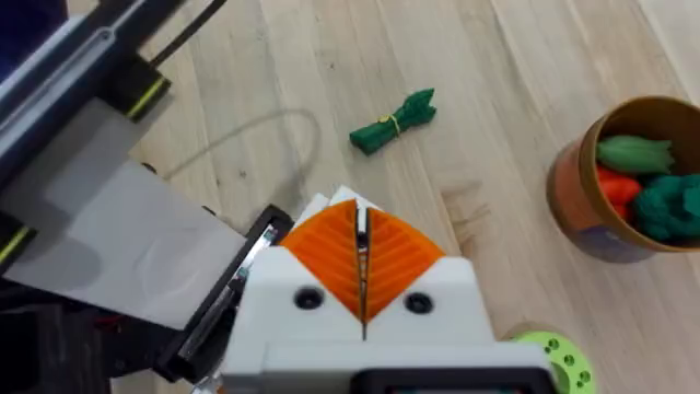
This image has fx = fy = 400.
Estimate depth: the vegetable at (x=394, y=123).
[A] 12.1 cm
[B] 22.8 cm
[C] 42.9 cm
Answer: [C]
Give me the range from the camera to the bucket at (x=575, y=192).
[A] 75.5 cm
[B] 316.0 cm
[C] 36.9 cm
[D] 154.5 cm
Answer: [C]
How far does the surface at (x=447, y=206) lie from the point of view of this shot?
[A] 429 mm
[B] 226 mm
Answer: [A]
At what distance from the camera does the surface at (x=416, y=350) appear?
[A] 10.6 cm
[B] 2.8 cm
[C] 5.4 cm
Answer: [A]
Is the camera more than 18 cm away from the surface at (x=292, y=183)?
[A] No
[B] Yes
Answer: [B]
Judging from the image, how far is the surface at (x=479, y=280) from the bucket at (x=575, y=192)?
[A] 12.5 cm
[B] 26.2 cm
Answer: [A]
